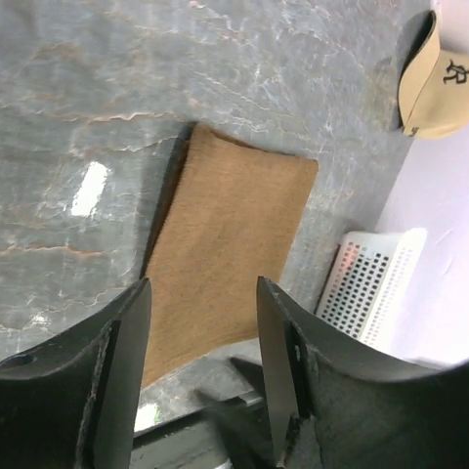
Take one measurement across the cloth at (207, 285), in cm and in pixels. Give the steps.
Physical size ≈ 24.0 cm
Edges: (180, 366), (255, 150)
Size in the image = sqrt((255 - 180)^2 + (366 - 150)^2) = 229 px
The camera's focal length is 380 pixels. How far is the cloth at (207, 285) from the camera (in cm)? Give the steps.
Distance = focal length * physical size / size in the image = 380 * 24.0 / 229 = 39.8 cm
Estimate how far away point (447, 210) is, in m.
0.833
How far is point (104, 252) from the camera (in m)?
0.276
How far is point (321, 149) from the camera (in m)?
0.500
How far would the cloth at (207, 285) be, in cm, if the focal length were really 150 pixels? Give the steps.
Distance = focal length * physical size / size in the image = 150 * 24.0 / 229 = 15.7 cm
